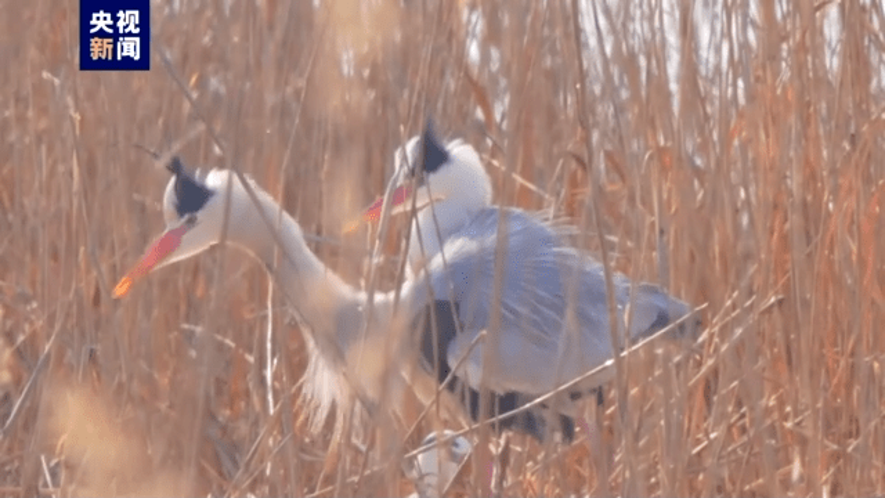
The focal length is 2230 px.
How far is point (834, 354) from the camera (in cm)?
238.7
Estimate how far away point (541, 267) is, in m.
2.722
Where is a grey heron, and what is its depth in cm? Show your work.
Location: (426, 299)
Endpoints: (165, 233), (683, 332)
Span in the image = sqrt((683 - 165)**2 + (332 - 233)**2) = 527 px
Physical span ~ 63.0 cm
Distance = focal length * physical span / span in the image = 2230 * 63.0 / 527 = 266.6 cm
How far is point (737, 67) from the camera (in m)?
2.294
